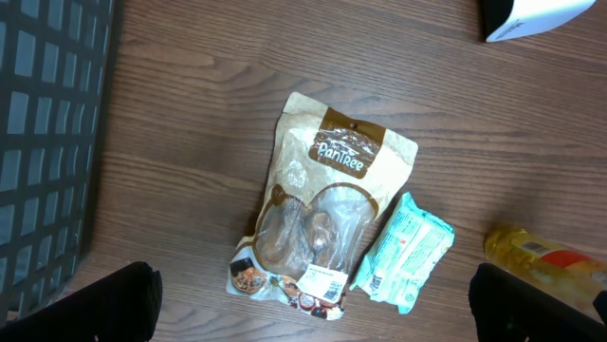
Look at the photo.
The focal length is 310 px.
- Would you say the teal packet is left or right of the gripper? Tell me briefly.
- Should be right.
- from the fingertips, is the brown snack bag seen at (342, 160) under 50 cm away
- yes
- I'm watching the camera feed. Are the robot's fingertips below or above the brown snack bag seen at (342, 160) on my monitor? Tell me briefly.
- The robot's fingertips appear below the brown snack bag seen at (342, 160) in the camera image.
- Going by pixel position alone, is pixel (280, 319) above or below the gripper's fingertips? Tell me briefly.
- Pixel (280, 319) appears below the gripper's fingertips in the frame.
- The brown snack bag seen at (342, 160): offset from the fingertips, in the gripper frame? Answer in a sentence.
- It's 4.1 cm right, 6.4 cm down and 23.8 cm forward in the gripper's frame.
